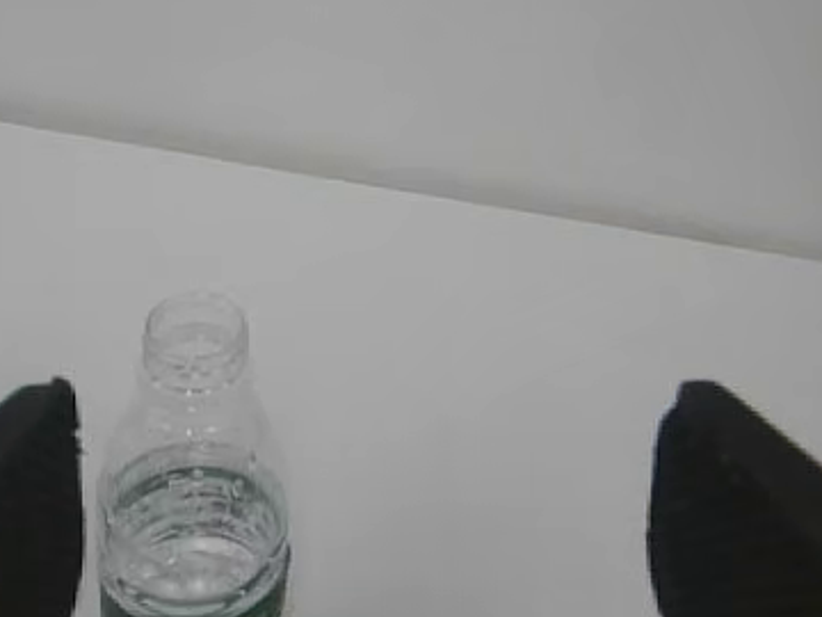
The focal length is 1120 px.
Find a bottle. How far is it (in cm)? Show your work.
Position in the image: (192, 499)
Endpoints: (101, 527), (286, 527)
Size in pixels = 286 − 101 = 185 px
True size ≈ 5.6 cm
Distance from the camera = focal length × true size ÷ size in pixels = 1120 × 5.6 ÷ 185 = 33.9 cm
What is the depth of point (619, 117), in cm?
63.8
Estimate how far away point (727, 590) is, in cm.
9.9
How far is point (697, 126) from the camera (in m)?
0.635
